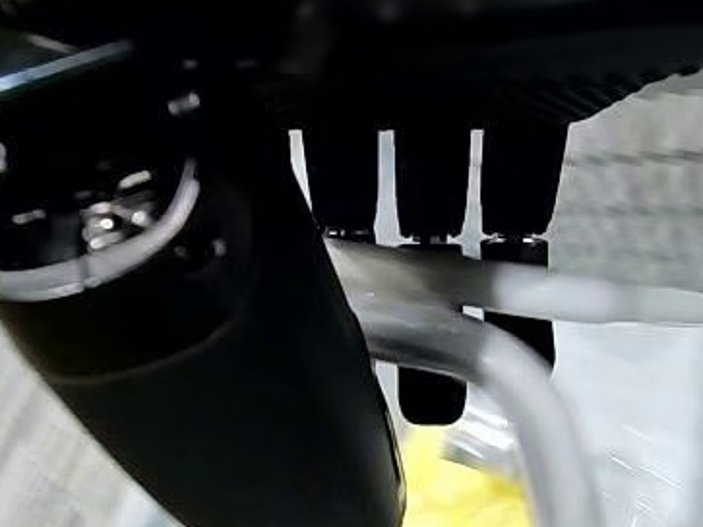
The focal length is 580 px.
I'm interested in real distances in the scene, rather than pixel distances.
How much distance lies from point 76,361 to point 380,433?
1.58 inches

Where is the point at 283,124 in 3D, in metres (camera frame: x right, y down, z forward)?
(-0.007, -0.015, 0.067)

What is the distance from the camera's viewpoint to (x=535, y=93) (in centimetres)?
6.5

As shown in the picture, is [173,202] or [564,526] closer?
[173,202]

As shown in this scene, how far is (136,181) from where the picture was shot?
5.8cm

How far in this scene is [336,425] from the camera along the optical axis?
7.1 centimetres

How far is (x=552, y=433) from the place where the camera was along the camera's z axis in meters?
0.107

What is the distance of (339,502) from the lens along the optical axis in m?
0.077

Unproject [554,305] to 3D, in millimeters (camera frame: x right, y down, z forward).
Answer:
(39, 8, 110)

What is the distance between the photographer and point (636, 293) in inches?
5.19

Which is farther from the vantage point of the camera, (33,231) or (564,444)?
(564,444)

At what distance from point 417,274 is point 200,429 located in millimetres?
55

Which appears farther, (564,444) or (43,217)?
(564,444)

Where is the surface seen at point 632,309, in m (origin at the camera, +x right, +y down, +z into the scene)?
(0.065, 0.010, 0.130)

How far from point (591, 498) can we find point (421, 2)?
119 mm

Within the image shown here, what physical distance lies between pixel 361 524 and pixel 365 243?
0.189 ft

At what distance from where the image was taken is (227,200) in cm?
5.7

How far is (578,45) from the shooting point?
5.5 cm

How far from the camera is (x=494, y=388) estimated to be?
0.103 m

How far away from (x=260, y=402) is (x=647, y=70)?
5.3 centimetres

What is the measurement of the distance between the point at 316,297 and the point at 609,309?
0.080 meters
